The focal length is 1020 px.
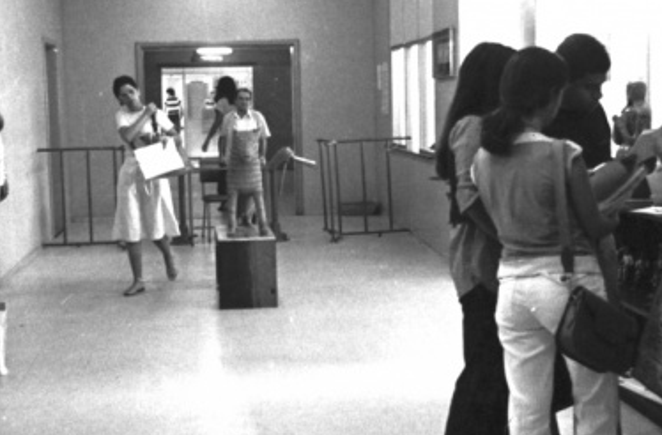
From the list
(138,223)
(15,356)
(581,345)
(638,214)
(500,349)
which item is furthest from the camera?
(138,223)

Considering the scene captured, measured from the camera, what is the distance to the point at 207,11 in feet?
37.4

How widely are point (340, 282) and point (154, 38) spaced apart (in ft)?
17.1

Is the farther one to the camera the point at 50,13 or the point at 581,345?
the point at 50,13

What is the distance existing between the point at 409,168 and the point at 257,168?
6.87 feet

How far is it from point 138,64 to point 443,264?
16.5 feet

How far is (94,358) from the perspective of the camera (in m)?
5.14

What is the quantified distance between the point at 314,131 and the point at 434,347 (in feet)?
22.2

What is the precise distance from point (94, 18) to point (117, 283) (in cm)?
494

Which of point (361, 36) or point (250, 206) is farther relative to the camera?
point (361, 36)

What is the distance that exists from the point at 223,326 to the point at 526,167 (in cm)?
356

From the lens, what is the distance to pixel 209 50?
11.6m

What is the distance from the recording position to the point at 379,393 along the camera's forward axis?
4.42m

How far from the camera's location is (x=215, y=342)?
17.9 ft

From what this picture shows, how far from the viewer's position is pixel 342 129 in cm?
1183

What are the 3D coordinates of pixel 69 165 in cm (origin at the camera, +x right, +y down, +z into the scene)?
(-290, -58, 1126)

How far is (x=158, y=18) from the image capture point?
11.4 m

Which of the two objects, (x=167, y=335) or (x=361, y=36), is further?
(x=361, y=36)

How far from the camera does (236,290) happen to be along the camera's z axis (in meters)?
6.32

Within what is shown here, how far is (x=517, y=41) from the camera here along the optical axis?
26.0 feet

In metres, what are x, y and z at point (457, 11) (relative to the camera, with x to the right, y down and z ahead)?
(0.95, -1.56, 7.76)

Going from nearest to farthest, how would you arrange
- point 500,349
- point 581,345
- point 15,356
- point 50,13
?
1. point 581,345
2. point 500,349
3. point 15,356
4. point 50,13

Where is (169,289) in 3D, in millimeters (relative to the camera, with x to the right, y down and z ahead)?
(-1111, 490, 6980)
